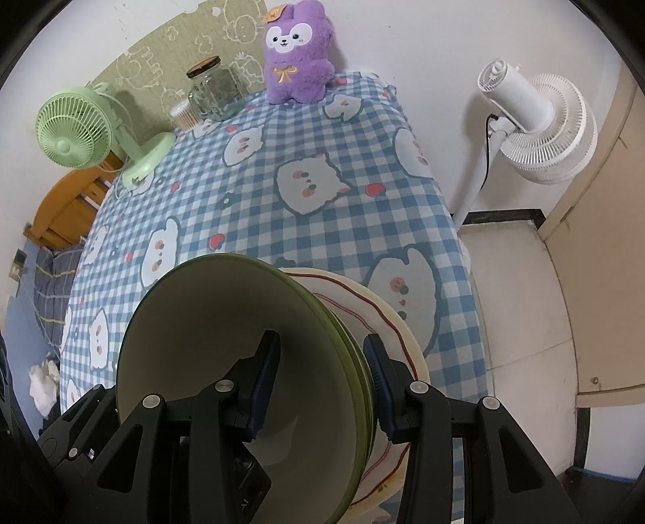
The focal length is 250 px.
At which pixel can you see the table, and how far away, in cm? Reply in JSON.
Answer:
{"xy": [250, 210], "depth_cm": 28.4}

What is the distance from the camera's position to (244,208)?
287 millimetres

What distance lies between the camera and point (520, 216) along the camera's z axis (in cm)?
89.7

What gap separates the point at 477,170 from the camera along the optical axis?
487 millimetres

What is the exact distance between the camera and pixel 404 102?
0.471 metres

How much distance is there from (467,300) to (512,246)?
1044mm

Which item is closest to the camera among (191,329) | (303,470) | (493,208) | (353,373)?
(353,373)

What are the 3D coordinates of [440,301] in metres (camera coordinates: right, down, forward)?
(0.103, 0.021, 0.197)

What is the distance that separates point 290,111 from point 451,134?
474 mm

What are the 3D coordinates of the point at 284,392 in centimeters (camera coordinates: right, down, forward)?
(-2.0, 6.3, 12.4)

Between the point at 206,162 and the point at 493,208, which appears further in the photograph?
the point at 493,208

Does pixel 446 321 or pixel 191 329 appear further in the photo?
pixel 446 321

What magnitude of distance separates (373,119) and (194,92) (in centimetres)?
34.5

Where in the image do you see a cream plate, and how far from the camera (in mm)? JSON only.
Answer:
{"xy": [397, 323], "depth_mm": 146}

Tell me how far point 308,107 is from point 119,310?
17.40 inches

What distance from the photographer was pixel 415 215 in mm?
234

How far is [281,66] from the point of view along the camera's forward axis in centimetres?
30.6

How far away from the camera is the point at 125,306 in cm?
27.4

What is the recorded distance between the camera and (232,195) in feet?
0.992

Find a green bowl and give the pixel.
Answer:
(226, 363)
